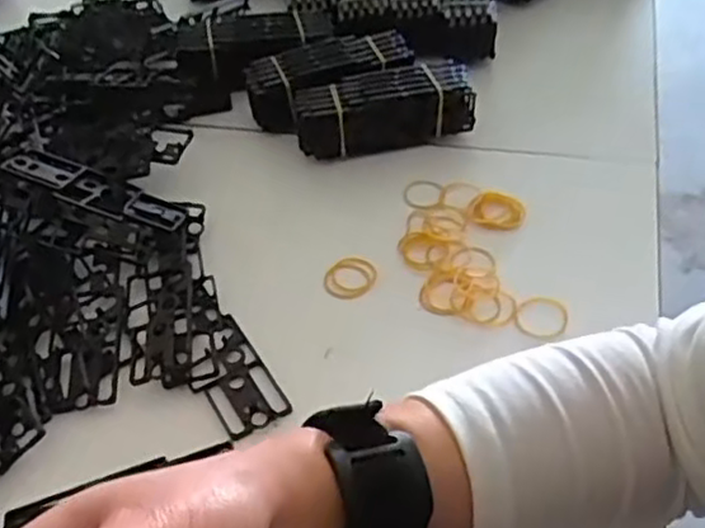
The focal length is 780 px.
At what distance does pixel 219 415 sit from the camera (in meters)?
0.43

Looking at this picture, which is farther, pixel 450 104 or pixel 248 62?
pixel 248 62

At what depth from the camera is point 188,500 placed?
0.23 meters

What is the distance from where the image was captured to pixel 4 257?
0.49m

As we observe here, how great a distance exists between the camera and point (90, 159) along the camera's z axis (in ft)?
1.83

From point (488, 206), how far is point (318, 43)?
0.692 feet

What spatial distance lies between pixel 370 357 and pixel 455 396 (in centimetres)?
14.8

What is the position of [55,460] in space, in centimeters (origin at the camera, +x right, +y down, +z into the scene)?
(-16.1, 10.6, 41.5)

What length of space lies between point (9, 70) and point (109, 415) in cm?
34.2

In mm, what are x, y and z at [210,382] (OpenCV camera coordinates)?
(-83, 69, 451)

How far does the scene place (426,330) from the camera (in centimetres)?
47.5

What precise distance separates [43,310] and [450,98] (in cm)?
31.9

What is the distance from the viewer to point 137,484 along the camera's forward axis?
24.3cm

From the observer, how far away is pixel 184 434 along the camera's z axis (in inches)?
16.71

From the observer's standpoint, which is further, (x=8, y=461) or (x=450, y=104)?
(x=450, y=104)

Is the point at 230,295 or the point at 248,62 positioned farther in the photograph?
the point at 248,62

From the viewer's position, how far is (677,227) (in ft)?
5.33

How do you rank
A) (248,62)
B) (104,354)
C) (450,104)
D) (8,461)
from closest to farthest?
1. (8,461)
2. (104,354)
3. (450,104)
4. (248,62)

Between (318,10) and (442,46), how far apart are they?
11.5cm

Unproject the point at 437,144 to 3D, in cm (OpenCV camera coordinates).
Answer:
(6.4, -9.0, 60.2)

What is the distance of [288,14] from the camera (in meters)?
0.68

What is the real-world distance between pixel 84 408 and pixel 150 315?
0.07m

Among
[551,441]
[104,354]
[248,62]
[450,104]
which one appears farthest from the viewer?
[248,62]
